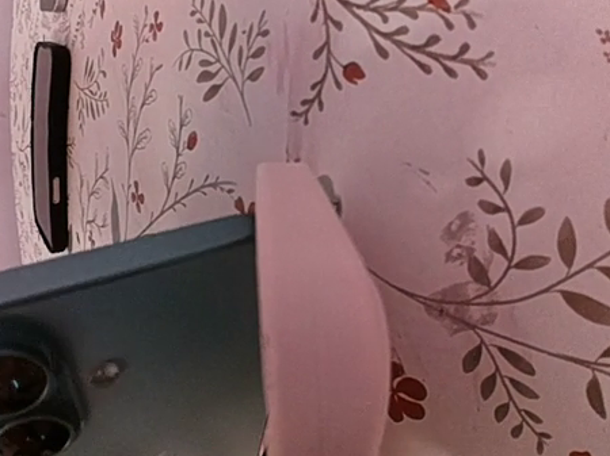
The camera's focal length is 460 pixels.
How far is it from the spot at (580, 328) over to the spot at (439, 403)? Answer in cm. Use a full sentence. -> Going straight from the spot at (580, 328) to the spot at (439, 403) covers 3.9 centimeters.
how much deeper in the frame is the spot at (88, 29) than the spot at (315, 76)
Answer in cm. Use a full sentence. -> The depth of the spot at (88, 29) minus the depth of the spot at (315, 76) comes out to 11.8 centimeters.
What is the distance between the camera and the spot at (4, 192)? Answer in cm. Use a full sentence. -> In this image, the depth of the spot at (4, 192) is roughly 53.8 centimeters.
the depth at the spot at (435, 291)? Answer in cm. Use a full sentence. -> The camera is separated from the spot at (435, 291) by 9.5 centimeters.
